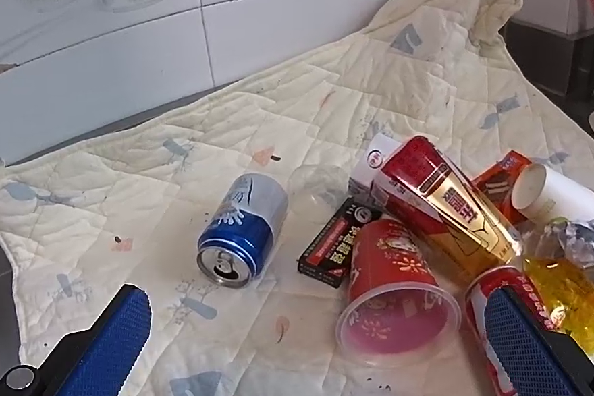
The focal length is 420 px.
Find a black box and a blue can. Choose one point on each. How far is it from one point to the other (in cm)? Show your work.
Black box: at (338, 243), depth ≈ 40.0 cm
Blue can: at (243, 227), depth ≈ 37.2 cm
Difference across the image ≈ 9.0 cm
Depth difference = 40.0 - 37.2 = 2.8 cm
Total distance = √(difference across the image² + depth difference²) = √(9.0² + 2.8²) = 9.4 cm
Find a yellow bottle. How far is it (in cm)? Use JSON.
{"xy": [572, 289], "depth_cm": 29.7}
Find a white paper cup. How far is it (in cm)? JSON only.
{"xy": [553, 195], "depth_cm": 34.8}
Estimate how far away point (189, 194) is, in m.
0.49
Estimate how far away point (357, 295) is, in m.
0.29
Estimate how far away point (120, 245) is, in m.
0.43
